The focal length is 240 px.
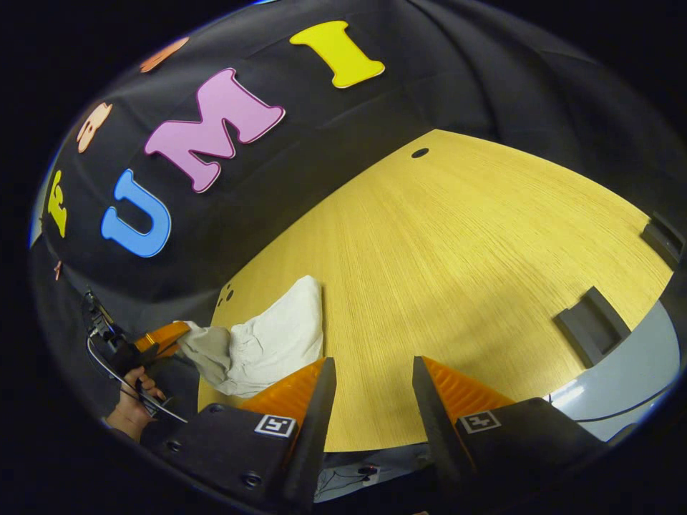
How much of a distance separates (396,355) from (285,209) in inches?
24.87

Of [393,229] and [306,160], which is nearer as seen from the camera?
[393,229]

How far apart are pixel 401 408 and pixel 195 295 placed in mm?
1015

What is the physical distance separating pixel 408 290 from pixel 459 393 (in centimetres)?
20.8

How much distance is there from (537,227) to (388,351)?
25.3 centimetres

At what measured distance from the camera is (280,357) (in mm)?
331

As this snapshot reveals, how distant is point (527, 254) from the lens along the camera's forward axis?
0.20 meters

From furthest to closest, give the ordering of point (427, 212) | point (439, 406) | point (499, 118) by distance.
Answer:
point (499, 118) > point (427, 212) > point (439, 406)

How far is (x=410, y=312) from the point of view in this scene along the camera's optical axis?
0.870ft

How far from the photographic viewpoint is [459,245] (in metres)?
0.28

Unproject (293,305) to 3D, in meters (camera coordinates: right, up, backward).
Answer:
(-0.095, -0.099, -0.412)

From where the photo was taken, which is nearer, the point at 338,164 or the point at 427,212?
the point at 427,212

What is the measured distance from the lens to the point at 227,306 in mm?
757

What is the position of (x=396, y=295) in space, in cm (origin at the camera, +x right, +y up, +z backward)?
(7.1, -5.7, -29.7)

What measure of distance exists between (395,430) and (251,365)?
11.87 inches

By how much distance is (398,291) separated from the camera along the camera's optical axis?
29.9cm

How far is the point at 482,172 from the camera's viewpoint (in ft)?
1.12

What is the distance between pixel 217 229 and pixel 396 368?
724 millimetres

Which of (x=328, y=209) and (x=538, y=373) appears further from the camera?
(x=328, y=209)

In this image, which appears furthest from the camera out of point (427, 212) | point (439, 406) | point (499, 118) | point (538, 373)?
point (499, 118)

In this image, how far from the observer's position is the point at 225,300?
2.689 feet

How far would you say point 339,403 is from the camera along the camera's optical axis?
0.784 ft

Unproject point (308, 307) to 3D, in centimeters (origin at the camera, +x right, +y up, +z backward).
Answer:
(-6.1, -9.4, -37.3)
